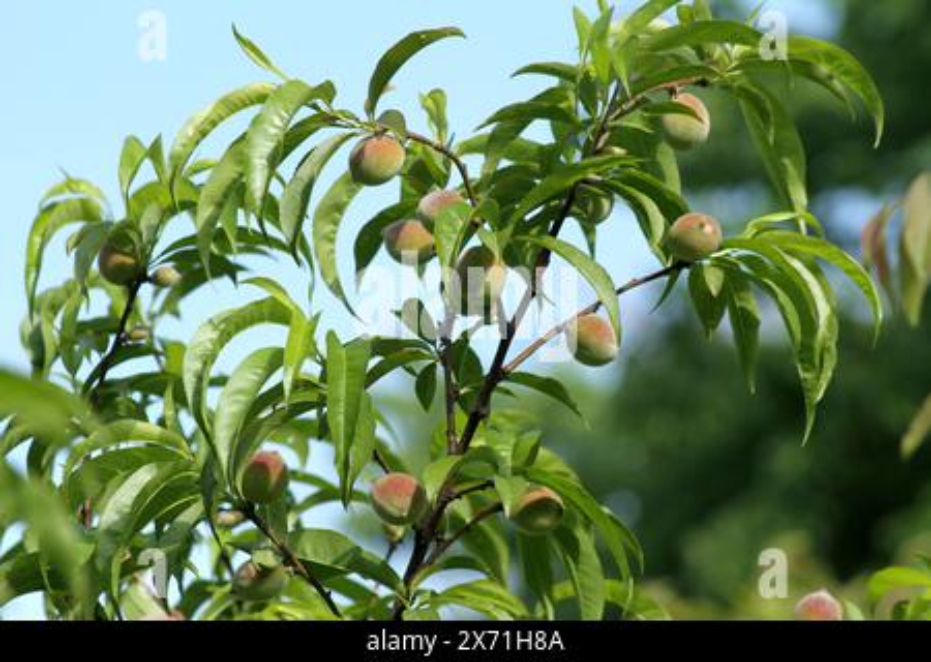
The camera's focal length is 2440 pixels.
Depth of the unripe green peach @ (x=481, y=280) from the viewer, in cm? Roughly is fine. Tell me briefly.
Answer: The z-distance from the camera to the unripe green peach @ (x=481, y=280) is 159cm.
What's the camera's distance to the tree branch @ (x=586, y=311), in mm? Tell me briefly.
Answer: Seen from the camera, the tree branch @ (x=586, y=311) lies at a depth of 1685mm.
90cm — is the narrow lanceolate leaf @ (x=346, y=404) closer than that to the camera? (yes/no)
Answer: No
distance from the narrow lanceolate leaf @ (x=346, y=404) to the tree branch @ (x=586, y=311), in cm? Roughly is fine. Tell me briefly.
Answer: Straight-line distance, the narrow lanceolate leaf @ (x=346, y=404) to the tree branch @ (x=586, y=311): 22cm.
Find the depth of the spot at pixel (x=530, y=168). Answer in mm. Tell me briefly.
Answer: The z-distance from the camera to the spot at pixel (x=530, y=168) is 1688mm.
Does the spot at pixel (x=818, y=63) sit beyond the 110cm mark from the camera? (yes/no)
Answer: Yes
